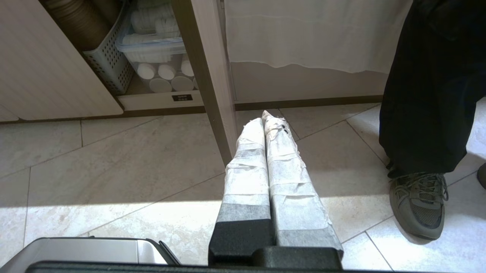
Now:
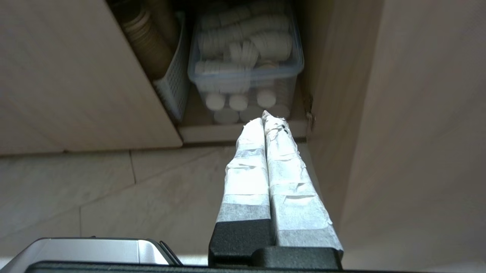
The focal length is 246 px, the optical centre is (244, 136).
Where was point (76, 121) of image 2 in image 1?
[21, 87]
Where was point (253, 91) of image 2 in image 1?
[178, 62]
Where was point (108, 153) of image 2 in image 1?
[61, 122]
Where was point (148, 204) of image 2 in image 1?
[90, 163]
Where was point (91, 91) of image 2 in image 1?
[27, 57]
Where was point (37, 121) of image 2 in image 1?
out of view
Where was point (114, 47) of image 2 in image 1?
[35, 13]
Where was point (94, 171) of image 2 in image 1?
[47, 137]
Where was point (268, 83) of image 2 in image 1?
[182, 51]
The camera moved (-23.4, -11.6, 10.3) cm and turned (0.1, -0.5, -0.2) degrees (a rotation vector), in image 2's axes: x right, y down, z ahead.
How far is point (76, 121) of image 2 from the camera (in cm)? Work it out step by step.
In image 1: (21, 87)
Lens distortion: small
Corrected for the turn = (21, 87) rotated by (-0.1, 0.5, 0.2) degrees = (25, 87)
Parallax in x = 25 - 76 = -51 px
Pixels from centre = 25 - 244 = -219 px
Depth = (focal length × move right - pixels from centre × move ahead) / parallax = (246 × (-23.4) - (-219) × 10.3) / (-51) = (-5756.4 - (-2255.7)) / (-51) = -3500.7 / (-51) = 68.6 cm
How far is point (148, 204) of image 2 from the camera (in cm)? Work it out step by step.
In image 1: (90, 163)
Lens distortion: small
Corrected for the turn = (90, 163) rotated by (-0.1, 0.5, 0.2) degrees = (93, 163)
Parallax in x = 93 - 148 = -55 px
Pixels from centre = 93 - 244 = -151 px
Depth = (focal length × move right - pixels from centre × move ahead) / parallax = (246 × (-23.4) - (-151) × 10.3) / (-55) = (-5756.4 - (-1555.3)) / (-55) = -4201.1 / (-55) = 76.4 cm
